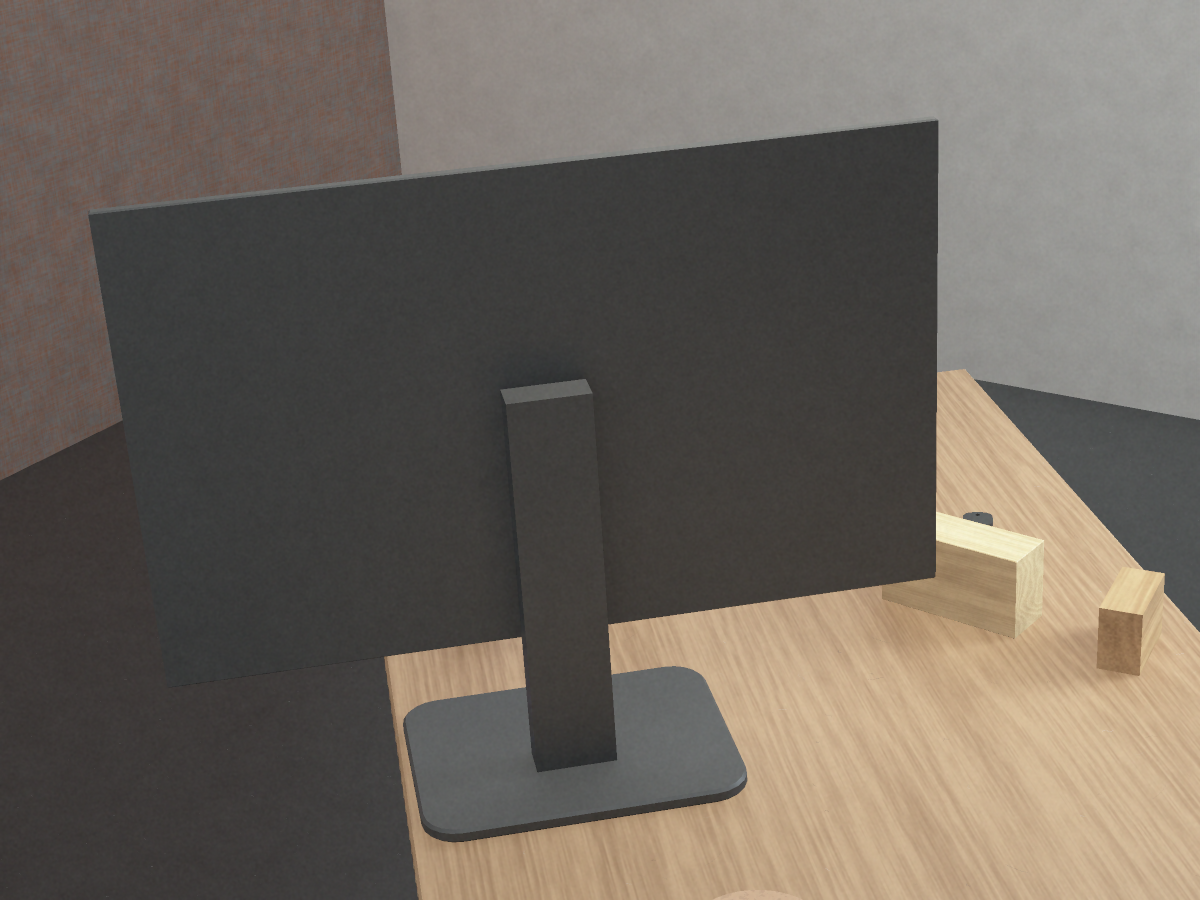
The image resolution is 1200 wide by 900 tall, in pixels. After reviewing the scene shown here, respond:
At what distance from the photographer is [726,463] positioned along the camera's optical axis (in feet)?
4.49

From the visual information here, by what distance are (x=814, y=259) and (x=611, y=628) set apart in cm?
40.0

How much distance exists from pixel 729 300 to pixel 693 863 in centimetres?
35.7

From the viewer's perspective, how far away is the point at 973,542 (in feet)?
5.10

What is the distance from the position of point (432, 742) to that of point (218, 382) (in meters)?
0.32

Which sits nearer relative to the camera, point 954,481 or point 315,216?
point 315,216

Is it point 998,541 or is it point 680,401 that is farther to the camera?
point 998,541

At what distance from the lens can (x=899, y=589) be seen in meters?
1.60

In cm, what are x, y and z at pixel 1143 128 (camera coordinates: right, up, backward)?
(101.3, 59.9, -388.6)

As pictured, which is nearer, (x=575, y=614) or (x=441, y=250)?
(x=441, y=250)

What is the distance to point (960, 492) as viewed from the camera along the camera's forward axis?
1782mm

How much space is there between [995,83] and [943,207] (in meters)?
0.28

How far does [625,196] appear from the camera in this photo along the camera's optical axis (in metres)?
1.28

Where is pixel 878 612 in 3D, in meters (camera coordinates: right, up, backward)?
(0.214, -0.125, -1.599)

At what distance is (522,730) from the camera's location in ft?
4.78

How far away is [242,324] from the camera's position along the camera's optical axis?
127.2cm

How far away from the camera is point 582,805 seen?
1.37 m
